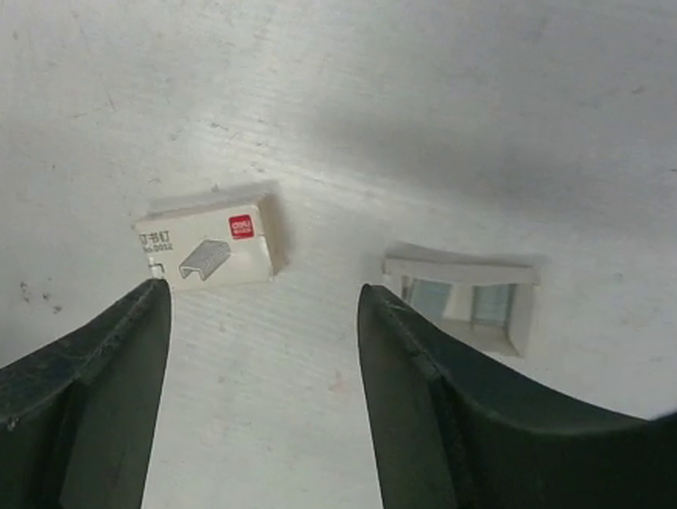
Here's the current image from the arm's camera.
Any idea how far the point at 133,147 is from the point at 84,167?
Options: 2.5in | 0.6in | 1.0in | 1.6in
1.0in
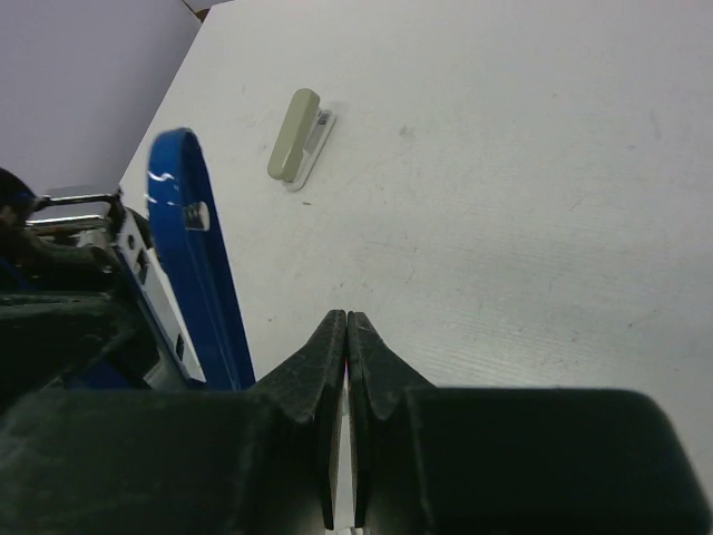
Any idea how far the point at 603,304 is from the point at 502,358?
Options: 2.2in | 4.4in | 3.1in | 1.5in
3.1in
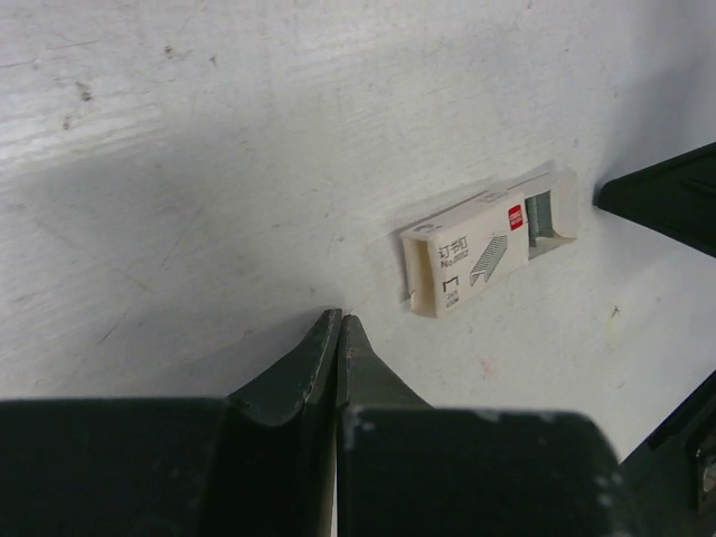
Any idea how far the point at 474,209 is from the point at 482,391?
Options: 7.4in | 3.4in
3.4in
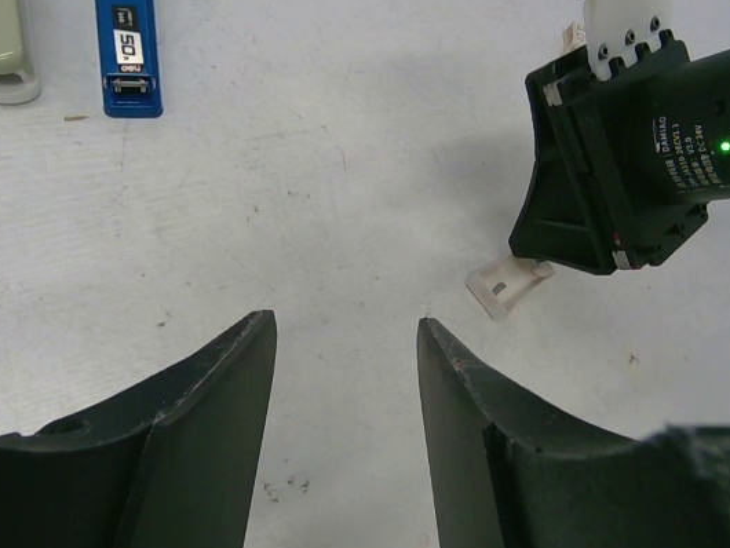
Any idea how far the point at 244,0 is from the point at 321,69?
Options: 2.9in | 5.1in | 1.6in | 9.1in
2.9in
